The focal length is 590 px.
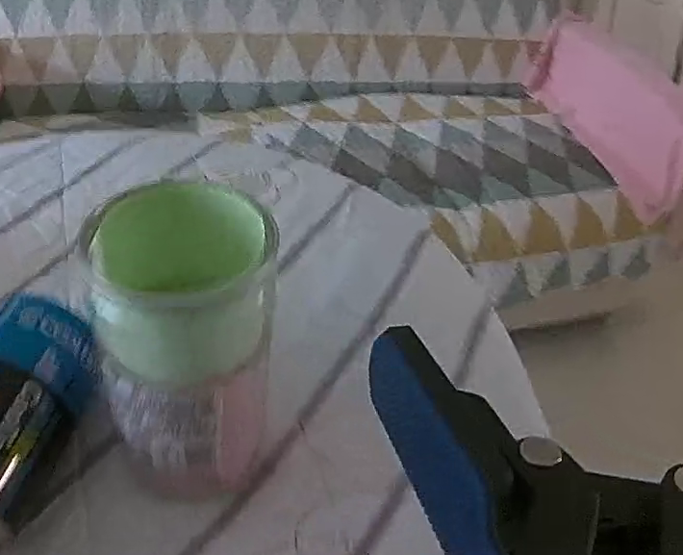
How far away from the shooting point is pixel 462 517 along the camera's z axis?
8.4cm

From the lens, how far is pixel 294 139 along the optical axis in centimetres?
121.0

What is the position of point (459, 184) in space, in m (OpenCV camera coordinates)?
(0.234, -0.172, 1.135)

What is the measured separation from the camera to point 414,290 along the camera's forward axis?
0.372 m

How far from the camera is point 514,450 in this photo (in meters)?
0.088

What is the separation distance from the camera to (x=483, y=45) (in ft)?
4.609

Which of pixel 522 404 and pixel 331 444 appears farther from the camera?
pixel 522 404

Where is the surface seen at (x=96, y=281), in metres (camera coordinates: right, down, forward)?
(-0.077, 0.002, 0.178)

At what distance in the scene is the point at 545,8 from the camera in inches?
54.86

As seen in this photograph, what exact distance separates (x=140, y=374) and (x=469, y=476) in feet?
0.457

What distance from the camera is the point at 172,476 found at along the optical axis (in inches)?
9.17

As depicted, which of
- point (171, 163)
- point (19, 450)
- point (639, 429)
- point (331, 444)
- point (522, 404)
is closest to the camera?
point (19, 450)

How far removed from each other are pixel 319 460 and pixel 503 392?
110mm

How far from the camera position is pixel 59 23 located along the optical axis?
1125 mm

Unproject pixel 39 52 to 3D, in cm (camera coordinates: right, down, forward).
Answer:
(-66.7, -50.4, 113.9)

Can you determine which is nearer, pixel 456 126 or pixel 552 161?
pixel 552 161

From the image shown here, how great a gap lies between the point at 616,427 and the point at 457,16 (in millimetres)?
1028

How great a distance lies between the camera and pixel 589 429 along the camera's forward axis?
118.6cm

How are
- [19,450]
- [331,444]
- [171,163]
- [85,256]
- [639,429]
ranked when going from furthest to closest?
[639,429], [171,163], [331,444], [19,450], [85,256]

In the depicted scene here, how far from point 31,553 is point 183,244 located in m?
0.154

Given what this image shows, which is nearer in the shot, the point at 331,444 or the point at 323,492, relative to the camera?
the point at 323,492

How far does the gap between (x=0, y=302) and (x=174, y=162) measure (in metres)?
0.192

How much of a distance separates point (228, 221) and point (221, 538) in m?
0.139
